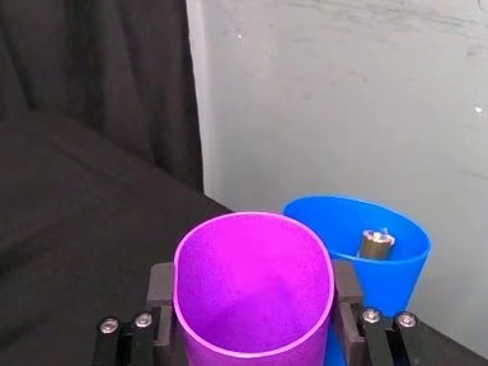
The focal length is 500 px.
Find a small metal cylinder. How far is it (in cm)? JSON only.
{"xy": [375, 244], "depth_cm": 28.6}
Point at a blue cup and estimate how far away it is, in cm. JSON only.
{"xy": [338, 220], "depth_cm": 31.3}
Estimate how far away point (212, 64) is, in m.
0.945
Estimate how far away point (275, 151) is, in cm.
90.3
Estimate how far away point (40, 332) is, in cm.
41.4
